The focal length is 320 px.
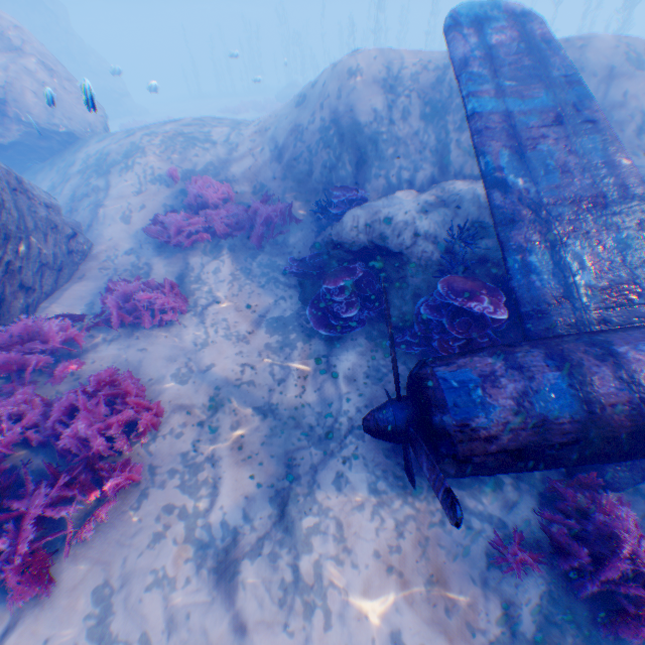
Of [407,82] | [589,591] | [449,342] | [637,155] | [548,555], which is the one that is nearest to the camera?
[589,591]

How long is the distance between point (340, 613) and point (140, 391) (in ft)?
12.3

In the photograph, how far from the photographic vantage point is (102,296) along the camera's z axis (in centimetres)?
644

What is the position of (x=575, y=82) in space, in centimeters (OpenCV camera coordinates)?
(413, -391, 525)

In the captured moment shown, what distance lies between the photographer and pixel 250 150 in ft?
30.2

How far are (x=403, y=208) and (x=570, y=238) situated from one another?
2797 mm

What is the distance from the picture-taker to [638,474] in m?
3.92

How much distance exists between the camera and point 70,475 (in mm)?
3834

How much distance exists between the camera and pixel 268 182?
8.66 metres

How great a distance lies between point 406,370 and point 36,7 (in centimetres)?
4482

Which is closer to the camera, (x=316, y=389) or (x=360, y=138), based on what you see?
(x=316, y=389)

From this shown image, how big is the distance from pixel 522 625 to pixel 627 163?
6.27m

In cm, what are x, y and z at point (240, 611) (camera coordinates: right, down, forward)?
(-80, 280, 313)

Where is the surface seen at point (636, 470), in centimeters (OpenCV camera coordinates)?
(383, 180, 394)

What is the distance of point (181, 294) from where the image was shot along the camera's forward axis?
6777mm

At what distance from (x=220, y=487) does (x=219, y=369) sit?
1.98 metres

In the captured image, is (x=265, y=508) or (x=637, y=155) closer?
(x=265, y=508)

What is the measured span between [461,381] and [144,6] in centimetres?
8655

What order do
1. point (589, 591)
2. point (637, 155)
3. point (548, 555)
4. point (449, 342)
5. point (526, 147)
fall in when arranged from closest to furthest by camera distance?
point (589, 591)
point (548, 555)
point (449, 342)
point (526, 147)
point (637, 155)

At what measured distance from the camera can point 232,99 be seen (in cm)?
4141

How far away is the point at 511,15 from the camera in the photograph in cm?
552

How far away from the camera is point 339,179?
8031 mm

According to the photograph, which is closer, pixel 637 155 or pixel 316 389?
pixel 316 389
